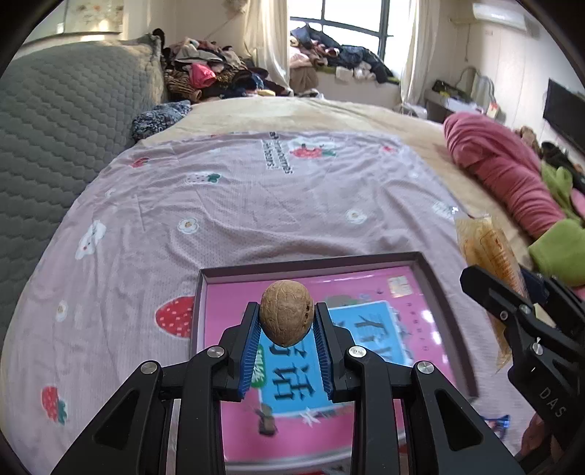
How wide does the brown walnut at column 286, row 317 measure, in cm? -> ~2.7 cm
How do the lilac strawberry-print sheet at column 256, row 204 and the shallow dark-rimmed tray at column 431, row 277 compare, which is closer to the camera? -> the shallow dark-rimmed tray
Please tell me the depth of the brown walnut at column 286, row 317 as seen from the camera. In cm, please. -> ~10.1 cm
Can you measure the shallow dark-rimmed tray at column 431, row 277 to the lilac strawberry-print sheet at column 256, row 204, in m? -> ~0.294 m
